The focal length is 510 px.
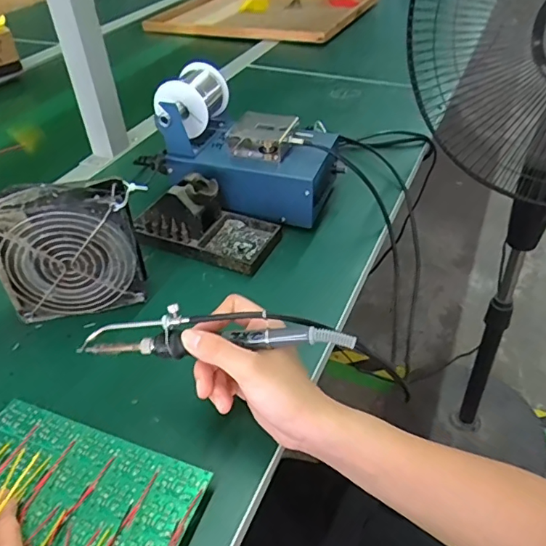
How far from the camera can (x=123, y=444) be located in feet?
1.201

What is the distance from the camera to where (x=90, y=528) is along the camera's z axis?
1.057 ft

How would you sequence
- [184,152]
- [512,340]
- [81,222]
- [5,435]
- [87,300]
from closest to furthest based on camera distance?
[5,435] → [81,222] → [87,300] → [184,152] → [512,340]

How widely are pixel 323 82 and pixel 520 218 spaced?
411mm

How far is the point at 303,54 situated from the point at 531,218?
0.614 metres

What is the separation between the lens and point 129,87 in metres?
1.104

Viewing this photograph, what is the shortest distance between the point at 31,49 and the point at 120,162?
0.574m

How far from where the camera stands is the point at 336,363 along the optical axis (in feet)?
4.424

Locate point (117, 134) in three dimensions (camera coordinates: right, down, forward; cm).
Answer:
(-22.1, -19.7, 71.9)

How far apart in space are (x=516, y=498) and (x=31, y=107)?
1119mm

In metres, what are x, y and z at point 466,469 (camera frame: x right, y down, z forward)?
(0.133, 0.135, 0.348)

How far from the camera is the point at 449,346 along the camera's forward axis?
1.418 meters

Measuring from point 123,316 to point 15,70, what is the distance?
805 mm

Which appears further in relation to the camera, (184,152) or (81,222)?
(184,152)

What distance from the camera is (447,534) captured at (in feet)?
1.162

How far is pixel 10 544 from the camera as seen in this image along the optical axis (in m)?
0.294

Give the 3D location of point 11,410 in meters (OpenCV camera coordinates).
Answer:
(-0.203, 0.107, 0.390)

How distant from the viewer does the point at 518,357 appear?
4.569 ft

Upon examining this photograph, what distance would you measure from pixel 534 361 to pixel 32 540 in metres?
1.362

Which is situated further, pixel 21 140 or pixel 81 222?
pixel 21 140

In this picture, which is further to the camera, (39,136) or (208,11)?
(208,11)

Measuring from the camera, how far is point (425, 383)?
1.286 m

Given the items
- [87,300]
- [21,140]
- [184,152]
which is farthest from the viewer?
[21,140]
